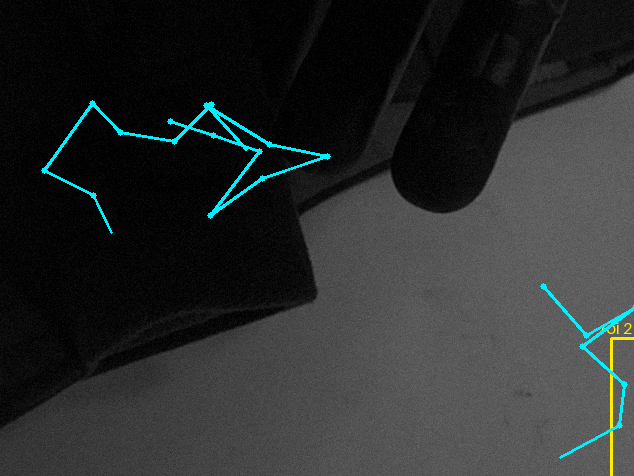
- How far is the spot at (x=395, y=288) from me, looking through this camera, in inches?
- approx. 8.6 in
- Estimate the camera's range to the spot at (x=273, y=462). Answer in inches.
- approx. 7.0 in
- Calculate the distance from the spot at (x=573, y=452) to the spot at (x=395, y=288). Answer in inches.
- approx. 3.2 in
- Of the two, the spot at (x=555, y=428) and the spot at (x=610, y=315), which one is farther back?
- the spot at (x=610, y=315)
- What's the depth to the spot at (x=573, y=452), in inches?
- approx. 9.6 in
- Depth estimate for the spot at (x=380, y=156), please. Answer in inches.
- approx. 8.9 in
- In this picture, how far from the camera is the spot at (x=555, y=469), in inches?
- approx. 9.3 in
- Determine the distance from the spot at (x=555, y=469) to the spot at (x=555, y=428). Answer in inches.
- approx. 0.5 in
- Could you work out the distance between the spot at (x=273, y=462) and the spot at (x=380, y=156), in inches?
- approx. 3.8 in
